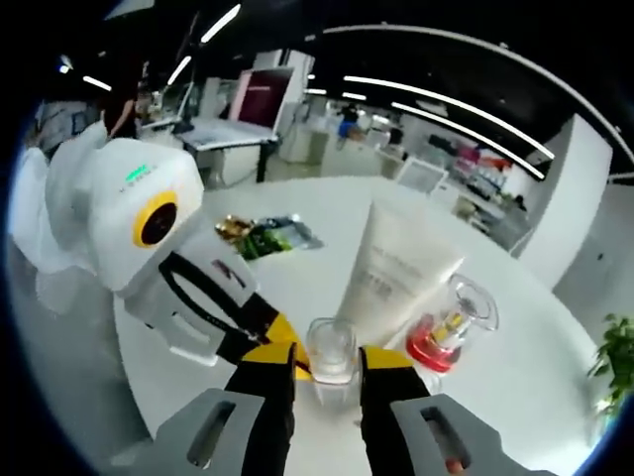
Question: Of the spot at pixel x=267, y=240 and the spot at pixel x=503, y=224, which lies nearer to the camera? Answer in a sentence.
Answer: When the spot at pixel x=267, y=240 and the spot at pixel x=503, y=224 are compared by distance to the camera, the closer is the spot at pixel x=267, y=240.

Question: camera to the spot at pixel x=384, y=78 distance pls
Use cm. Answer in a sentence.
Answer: Judging by eye, the spot at pixel x=384, y=78 is 311.3 centimetres from the camera.

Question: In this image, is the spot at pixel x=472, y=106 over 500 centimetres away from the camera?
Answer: No

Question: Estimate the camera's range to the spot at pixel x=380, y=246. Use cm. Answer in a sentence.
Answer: The camera sees the spot at pixel x=380, y=246 at a depth of 11.8 centimetres.

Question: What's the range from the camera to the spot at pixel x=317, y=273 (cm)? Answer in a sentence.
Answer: Relative to the camera, the spot at pixel x=317, y=273 sits at a depth of 33.0 centimetres.

